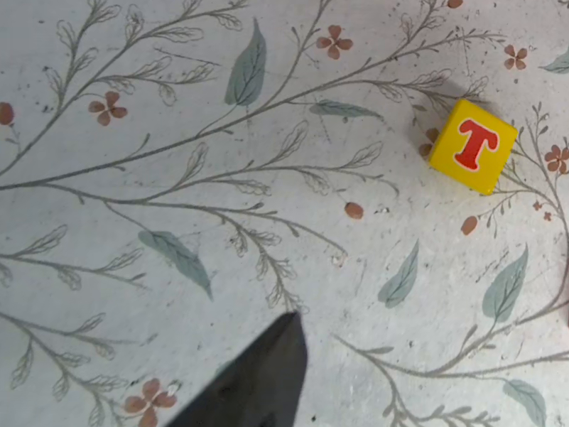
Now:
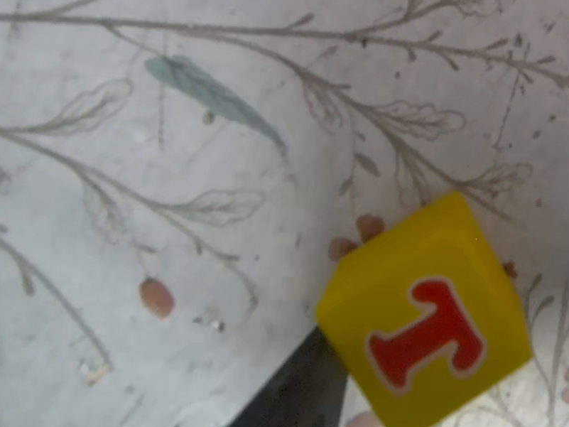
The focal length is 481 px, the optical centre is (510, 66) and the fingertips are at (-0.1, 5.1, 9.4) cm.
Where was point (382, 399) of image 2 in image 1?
[470, 179]
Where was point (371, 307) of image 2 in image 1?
[448, 146]
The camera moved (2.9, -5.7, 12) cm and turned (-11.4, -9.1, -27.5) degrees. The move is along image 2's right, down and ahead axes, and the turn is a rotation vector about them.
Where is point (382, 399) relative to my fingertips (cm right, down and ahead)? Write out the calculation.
Match in image 1: (470, 179)
Lens distortion: small
With the camera's turn undone = (470, 179) rotated by (11.4, 9.1, 27.5) degrees = (520, 72)
Parallax in y = 72 - 399 = -327 px
Pixels from centre = 72 - 66 = 6 px
Depth = (focal length * move down - pixels from centre * move ahead) / parallax = (481 * (-5.7) - 6 * 12) / (-327) = (-2741.7 - 72) / (-327) = -2813.7 / (-327) = 8.6 cm
Right of the camera ≈ -2.3 cm
Down from the camera ≈ 5.6 cm
From the fingertips = (right, down, depth) - fingertips = (-2.3, 5.6, 8.6) - (-0.1, 5.1, 9.4) = (-2.2, 0.5, -0.8) cm
If I closed now, would that point be between the fingertips? maybe
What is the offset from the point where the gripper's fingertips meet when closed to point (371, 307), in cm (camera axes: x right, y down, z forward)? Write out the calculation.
Match in image 1: (448, 146)
Lens distortion: small
With the camera's turn undone = (448, 146) rotated by (11.4, 9.1, 27.5) degrees = (515, 34)
Parallax in y = 34 - 307 = -273 px
Pixels from centre = 34 - 66 = -32 px
Depth = (focal length * move down - pixels from centre * move ahead) / parallax = (481 * (-5.7) - (-32) * 12) / (-273) = (-2741.7 - (-384)) / (-273) = -2357.7 / (-273) = 8.6 cm
Right of the camera ≈ -2.5 cm
Down from the camera ≈ 4.1 cm
From the fingertips = (right, down, depth) - fingertips = (-2.5, 4.1, 8.6) - (-0.1, 5.1, 9.4) = (-2.4, -1.0, -0.8) cm
If I closed now, would that point be between the fingertips? maybe
